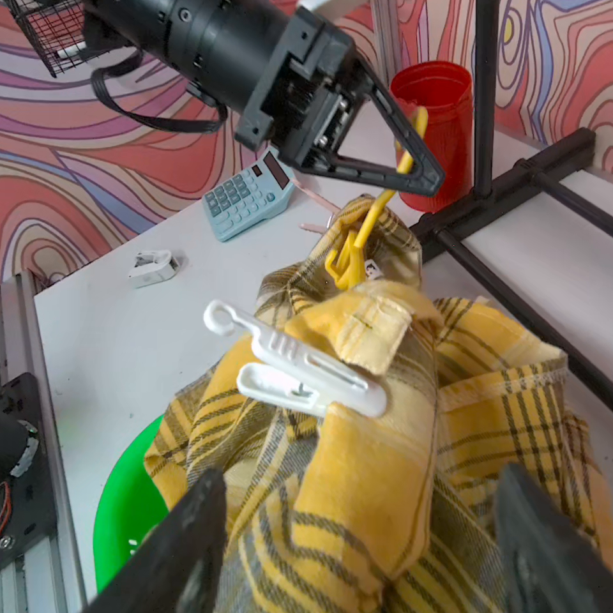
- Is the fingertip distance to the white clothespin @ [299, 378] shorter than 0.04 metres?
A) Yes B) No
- B)
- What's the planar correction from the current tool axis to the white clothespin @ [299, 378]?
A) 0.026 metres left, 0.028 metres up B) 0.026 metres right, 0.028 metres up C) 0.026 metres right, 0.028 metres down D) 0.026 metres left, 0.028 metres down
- D)
